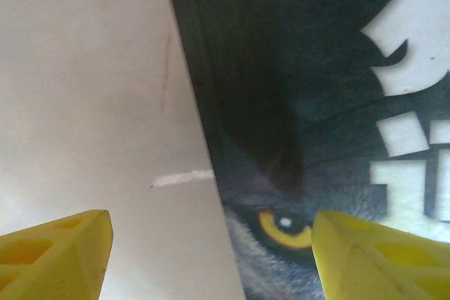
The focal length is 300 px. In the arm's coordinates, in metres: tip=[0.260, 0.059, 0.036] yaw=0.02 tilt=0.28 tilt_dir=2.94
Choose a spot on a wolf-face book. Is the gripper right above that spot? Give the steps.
Wolf-face book: at (322, 89)
Where the gripper would land: (224, 194)
Offset right in the picture ≈ 0.028 m
Offset up in the picture ≈ 0.043 m
Picture right, in the arm's axes = (cos(yaw), sin(yaw)) = (cos(0.02), sin(0.02)) = (1.000, 0.020)
Picture up, in the arm's axes = (-sin(yaw), cos(yaw)) = (-0.020, 1.000)
Move = offset right × picture right + offset up × picture up = 0.028 × (1.000, 0.020) + 0.043 × (-0.020, 1.000) = (0.027, 0.044) m
New position = tip + move = (0.260, 0.059) + (0.027, 0.044) = (0.287, 0.103) m
Length of the move = √(0.027² + 0.044²) = 0.052 m
Lined up (within 0.02 m)? 0.052 ≥ 0.02, so no
